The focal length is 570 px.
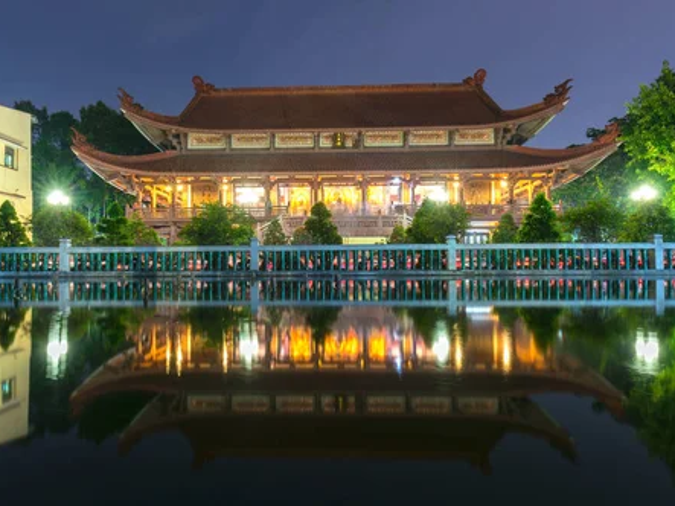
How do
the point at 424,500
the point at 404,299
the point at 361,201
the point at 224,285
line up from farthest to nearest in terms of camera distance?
the point at 361,201, the point at 224,285, the point at 404,299, the point at 424,500

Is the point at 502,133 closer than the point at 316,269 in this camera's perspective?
No

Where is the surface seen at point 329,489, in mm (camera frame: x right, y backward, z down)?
(-32, -2375, 988)

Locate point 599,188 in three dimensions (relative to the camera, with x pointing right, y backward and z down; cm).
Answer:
(1696, -3669, -419)

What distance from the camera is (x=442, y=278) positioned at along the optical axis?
17.2 metres

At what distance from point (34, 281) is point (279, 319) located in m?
12.4

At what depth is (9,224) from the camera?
68.5ft

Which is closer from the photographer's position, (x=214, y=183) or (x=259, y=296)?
(x=259, y=296)

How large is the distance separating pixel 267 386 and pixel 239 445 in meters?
1.16

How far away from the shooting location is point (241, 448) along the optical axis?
2.84 metres

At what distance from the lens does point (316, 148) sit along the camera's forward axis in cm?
3207

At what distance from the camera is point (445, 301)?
10373 mm

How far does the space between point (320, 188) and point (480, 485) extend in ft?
99.3

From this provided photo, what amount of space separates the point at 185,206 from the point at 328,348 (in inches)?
1099

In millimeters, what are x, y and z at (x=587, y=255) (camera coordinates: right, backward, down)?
(7909, -17942, 71)

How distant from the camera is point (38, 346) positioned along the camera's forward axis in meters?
5.78

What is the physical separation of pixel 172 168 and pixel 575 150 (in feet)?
66.8

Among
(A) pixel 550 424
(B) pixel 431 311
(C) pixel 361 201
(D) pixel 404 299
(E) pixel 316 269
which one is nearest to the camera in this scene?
(A) pixel 550 424

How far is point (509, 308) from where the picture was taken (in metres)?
9.06

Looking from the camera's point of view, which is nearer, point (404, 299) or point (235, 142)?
point (404, 299)

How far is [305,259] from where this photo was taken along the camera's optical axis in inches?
723

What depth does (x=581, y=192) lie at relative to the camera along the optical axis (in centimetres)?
4205

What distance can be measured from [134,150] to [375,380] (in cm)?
4765
